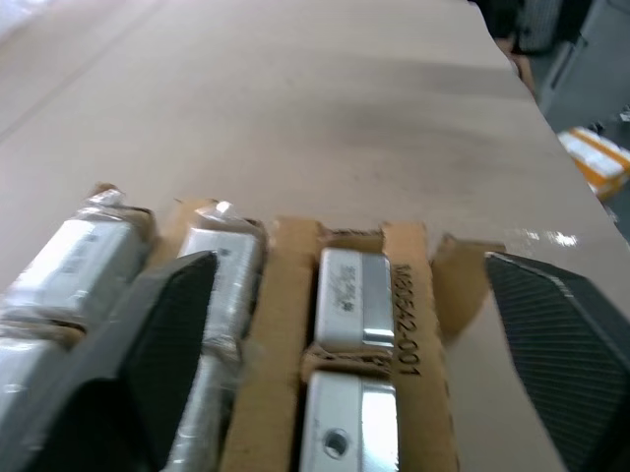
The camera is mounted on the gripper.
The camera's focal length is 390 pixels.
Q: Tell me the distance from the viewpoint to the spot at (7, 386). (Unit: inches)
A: The camera is 3.8 inches from the spot at (7, 386).
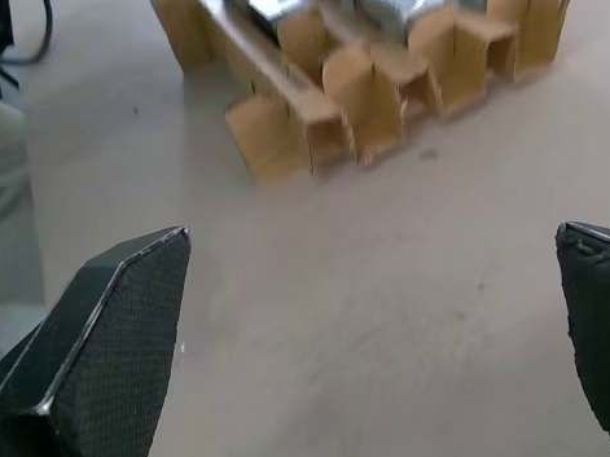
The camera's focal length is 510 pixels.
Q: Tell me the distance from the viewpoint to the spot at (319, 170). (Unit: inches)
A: The camera is 9.7 inches from the spot at (319, 170).
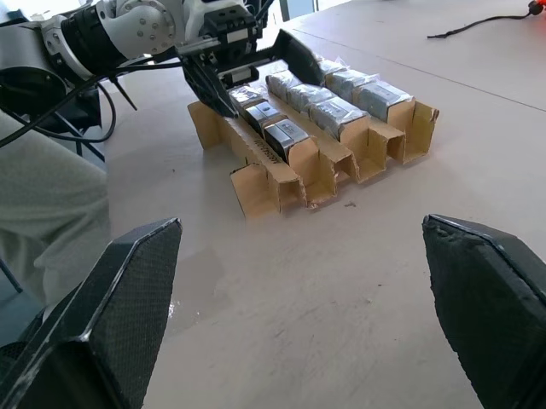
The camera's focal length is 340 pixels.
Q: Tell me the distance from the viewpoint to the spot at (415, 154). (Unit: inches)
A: The camera is 10.9 inches from the spot at (415, 154).
